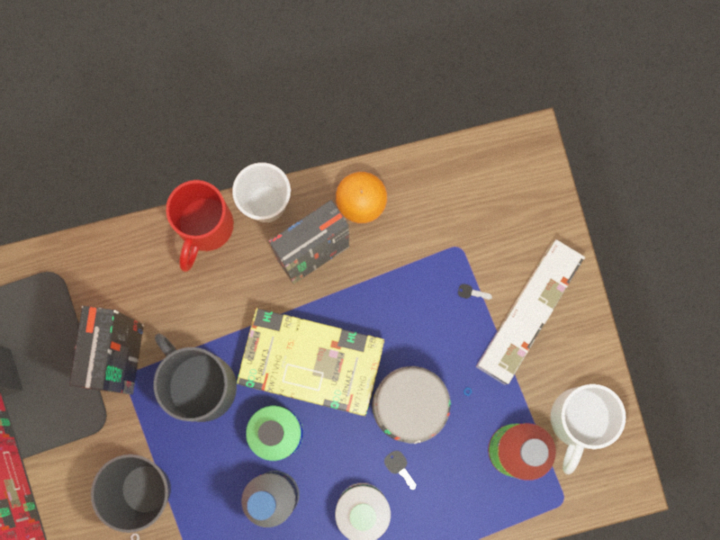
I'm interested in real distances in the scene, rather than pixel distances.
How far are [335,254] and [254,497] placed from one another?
0.373 metres

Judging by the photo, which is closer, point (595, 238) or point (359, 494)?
point (359, 494)

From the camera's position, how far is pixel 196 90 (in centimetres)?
226.6

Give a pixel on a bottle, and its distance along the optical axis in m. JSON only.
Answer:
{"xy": [522, 451], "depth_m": 1.323}

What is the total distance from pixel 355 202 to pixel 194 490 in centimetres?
41.7

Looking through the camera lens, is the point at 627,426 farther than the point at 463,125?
No

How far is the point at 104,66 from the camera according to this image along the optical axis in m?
2.272

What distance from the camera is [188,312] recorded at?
1.524 m

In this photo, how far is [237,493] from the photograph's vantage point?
1.492m

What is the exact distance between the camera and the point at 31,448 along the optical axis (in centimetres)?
148.9

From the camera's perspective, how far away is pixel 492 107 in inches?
89.11

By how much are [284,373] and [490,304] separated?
0.285 m

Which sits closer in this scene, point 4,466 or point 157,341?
point 4,466

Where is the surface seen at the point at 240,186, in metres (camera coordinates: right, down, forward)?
(-0.150, -0.105, 1.484)

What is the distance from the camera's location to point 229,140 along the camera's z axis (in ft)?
7.390

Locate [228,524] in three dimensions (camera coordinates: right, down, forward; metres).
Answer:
(-0.166, 0.321, 1.487)

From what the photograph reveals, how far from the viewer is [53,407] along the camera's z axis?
4.909 feet

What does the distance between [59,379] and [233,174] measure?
2.695 ft
